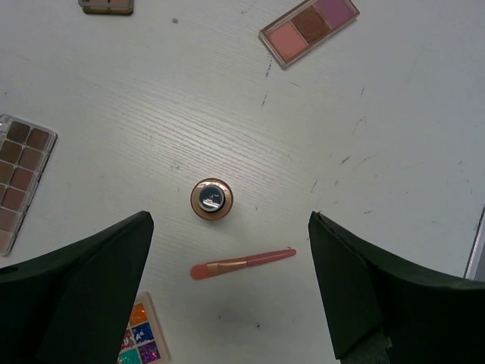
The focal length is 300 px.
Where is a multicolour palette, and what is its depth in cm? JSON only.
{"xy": [297, 32], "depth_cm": 31.7}
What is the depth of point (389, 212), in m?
0.316
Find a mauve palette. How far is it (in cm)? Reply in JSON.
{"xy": [26, 142], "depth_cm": 29.2}
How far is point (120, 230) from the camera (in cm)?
11.5
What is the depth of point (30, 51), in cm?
30.1
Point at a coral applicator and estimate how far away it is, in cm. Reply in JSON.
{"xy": [209, 269], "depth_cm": 29.6}
